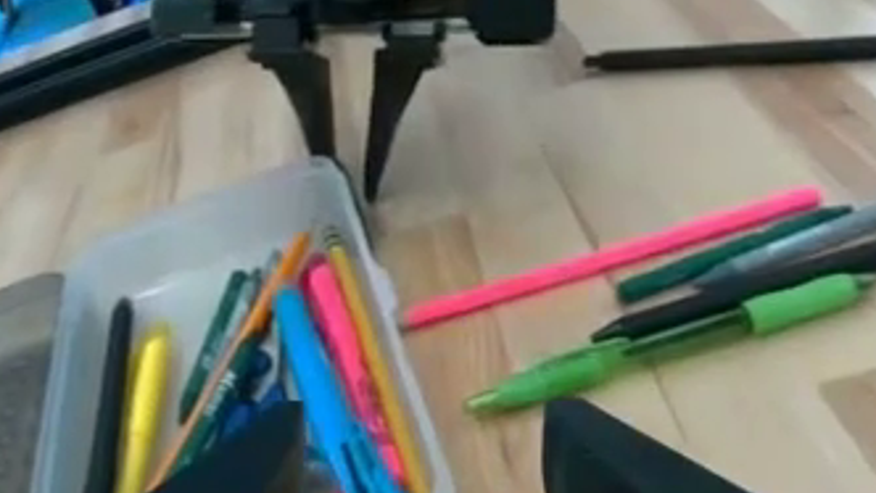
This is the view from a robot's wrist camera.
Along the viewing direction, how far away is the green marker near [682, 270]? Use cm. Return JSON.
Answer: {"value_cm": 31.2}
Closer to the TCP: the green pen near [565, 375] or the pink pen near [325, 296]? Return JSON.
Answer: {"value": "green pen"}
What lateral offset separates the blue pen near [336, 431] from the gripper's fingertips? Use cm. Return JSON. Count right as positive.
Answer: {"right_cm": -1.6}
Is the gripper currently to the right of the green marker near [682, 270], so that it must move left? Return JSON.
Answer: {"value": false}
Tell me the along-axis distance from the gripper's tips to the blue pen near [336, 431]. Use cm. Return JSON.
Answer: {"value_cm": 16.0}
